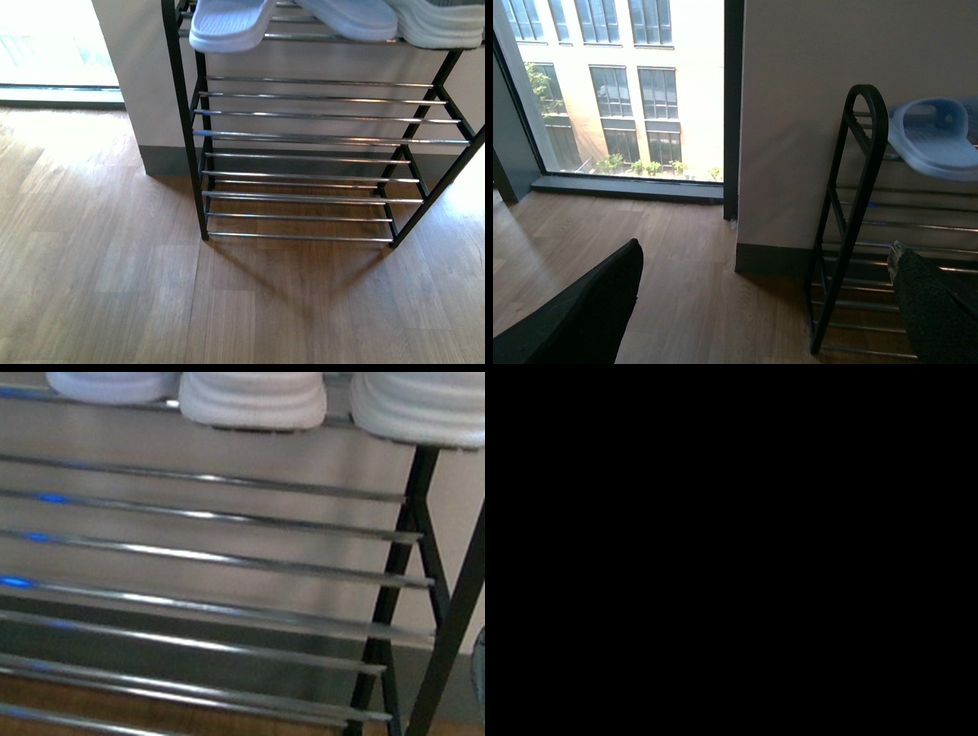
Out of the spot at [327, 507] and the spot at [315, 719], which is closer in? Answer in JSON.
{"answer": "spot at [327, 507]"}

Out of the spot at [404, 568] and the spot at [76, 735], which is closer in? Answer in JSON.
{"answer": "spot at [404, 568]"}

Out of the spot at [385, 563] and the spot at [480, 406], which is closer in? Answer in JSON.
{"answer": "spot at [480, 406]"}

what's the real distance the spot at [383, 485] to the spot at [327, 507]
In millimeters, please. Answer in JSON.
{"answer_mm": 55}

